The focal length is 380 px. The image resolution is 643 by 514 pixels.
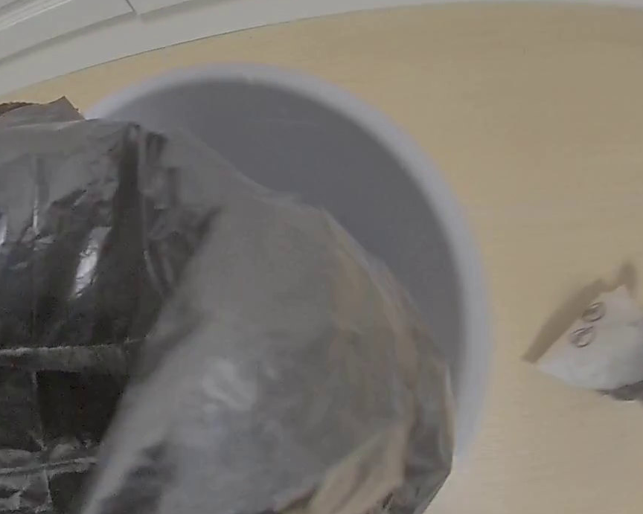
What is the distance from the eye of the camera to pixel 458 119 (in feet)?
1.355

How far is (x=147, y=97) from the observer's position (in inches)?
6.30

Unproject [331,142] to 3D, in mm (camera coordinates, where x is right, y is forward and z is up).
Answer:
(6, 179, 52)

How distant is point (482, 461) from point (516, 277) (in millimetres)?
170

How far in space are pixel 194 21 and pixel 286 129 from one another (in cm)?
33.9

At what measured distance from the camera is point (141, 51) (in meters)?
0.436

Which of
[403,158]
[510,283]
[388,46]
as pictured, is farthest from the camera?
[388,46]

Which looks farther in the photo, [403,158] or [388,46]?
[388,46]

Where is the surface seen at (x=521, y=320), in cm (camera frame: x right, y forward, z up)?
(19.2, 37.4, -6.0)

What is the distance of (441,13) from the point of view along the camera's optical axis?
0.438 m

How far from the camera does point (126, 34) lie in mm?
397

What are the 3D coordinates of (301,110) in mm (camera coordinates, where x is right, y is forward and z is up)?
(-7, 171, 65)

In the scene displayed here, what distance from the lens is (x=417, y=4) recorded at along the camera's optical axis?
43.8cm

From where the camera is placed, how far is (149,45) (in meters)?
0.427

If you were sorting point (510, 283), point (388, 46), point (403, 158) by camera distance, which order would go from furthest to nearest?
point (388, 46) > point (510, 283) > point (403, 158)

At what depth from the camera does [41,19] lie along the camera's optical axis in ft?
1.061

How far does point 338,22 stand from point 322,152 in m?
0.341

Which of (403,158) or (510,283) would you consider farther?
(510,283)

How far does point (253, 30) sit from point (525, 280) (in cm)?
41.2

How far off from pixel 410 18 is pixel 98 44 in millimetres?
398

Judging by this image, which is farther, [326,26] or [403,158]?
[326,26]

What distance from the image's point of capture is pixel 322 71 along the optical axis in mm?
427

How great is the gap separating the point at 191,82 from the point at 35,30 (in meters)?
0.385
